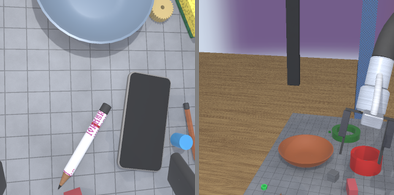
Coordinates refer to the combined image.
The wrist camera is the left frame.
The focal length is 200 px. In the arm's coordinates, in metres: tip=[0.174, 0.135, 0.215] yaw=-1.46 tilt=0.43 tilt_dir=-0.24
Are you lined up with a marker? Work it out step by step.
Marker: at (85, 143)
Spot straight below the gripper: (65, 127)
Error right in the image ≈ 0.026 m
Error up in the image ≈ -0.021 m
Image right, in the arm's axes = (cos(yaw), sin(yaw)) = (cos(-1.46), sin(-1.46)) = (0.111, -0.994)
Image up, in the arm's axes = (-sin(yaw), cos(yaw)) = (0.994, 0.111)
Move = error right · image right + error up · image up = 0.026 · (0.111, -0.994) + (-0.021) · (0.994, 0.111) = (-0.018, -0.028) m
Target = tip + move = (0.174, 0.135) + (-0.018, -0.028) = (0.156, 0.107) m
Distance to move = √((-0.018)² + (-0.028)²) = 0.033 m
Lined up (within 0.02 m)? 0.033 ≥ 0.02, so no
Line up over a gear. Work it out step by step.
Gear: at (161, 9)
Spot straight below the gripper: (65, 127)
Error right in the image ≈ 0.151 m
Error up in the image ≈ 0.173 m
Image right, in the arm's axes = (cos(yaw), sin(yaw)) = (cos(-1.46), sin(-1.46)) = (0.111, -0.994)
Image up, in the arm's axes = (-sin(yaw), cos(yaw)) = (0.994, 0.111)
Move = error right · image right + error up · image up = 0.151 · (0.111, -0.994) + 0.173 · (0.994, 0.111) = (0.189, -0.131) m
Target = tip + move = (0.174, 0.135) + (0.189, -0.131) = (0.363, 0.004) m
Distance to move = √(0.189² + (-0.131)²) = 0.230 m
Lined up before moving (within 0.02 m)? 0.230 ≥ 0.02, so no
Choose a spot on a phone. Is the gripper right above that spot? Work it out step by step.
Phone: at (144, 122)
Spot straight below the gripper: (65, 127)
Error right in the image ≈ 0.116 m
Error up in the image ≈ 0.002 m
Image right, in the arm's axes = (cos(yaw), sin(yaw)) = (cos(-1.46), sin(-1.46)) = (0.111, -0.994)
Image up, in the arm's axes = (-sin(yaw), cos(yaw)) = (0.994, 0.111)
Move = error right · image right + error up · image up = 0.116 · (0.111, -0.994) + 0.002 · (0.994, 0.111) = (0.015, -0.115) m
Target = tip + move = (0.174, 0.135) + (0.015, -0.115) = (0.189, 0.020) m
Distance to move = √(0.015² + (-0.115)²) = 0.116 m
Lined up (within 0.02 m)? 0.116 ≥ 0.02, so no
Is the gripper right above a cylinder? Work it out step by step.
Cylinder: at (181, 141)
Spot straight below the gripper: (65, 127)
Error right in the image ≈ 0.165 m
Error up in the image ≈ -0.025 m
Image right, in the arm's axes = (cos(yaw), sin(yaw)) = (cos(-1.46), sin(-1.46)) = (0.111, -0.994)
Image up, in the arm's axes = (-sin(yaw), cos(yaw)) = (0.994, 0.111)
Move = error right · image right + error up · image up = 0.165 · (0.111, -0.994) + (-0.025) · (0.994, 0.111) = (-0.007, -0.167) m
Target = tip + move = (0.174, 0.135) + (-0.007, -0.167) = (0.167, -0.032) m
Distance to move = √((-0.007)² + (-0.167)²) = 0.167 m
Lined up (within 0.02 m)? 0.167 ≥ 0.02, so no
